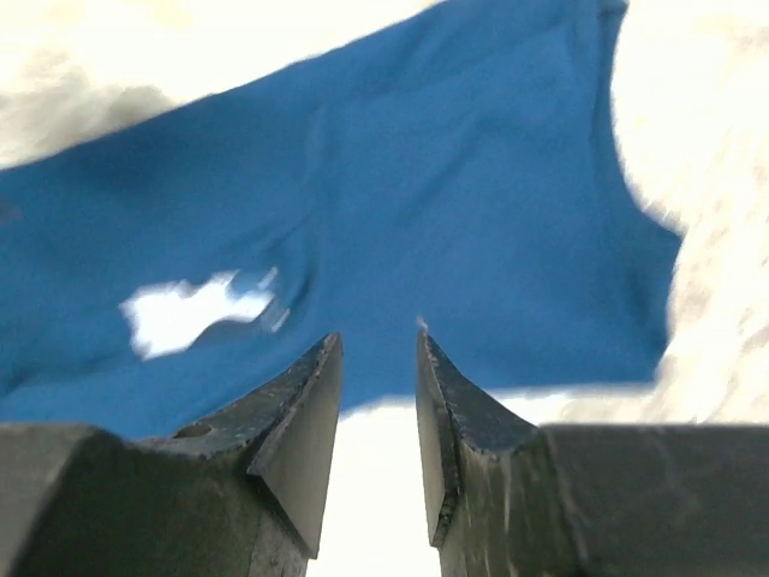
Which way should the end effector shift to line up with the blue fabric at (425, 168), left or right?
I'd say right.
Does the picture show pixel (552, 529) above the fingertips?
No.
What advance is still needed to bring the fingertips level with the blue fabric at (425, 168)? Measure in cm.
Close to 16.1 centimetres.
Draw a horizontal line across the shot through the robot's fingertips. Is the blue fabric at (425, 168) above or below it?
In the shot, the blue fabric at (425, 168) is above the robot's fingertips.
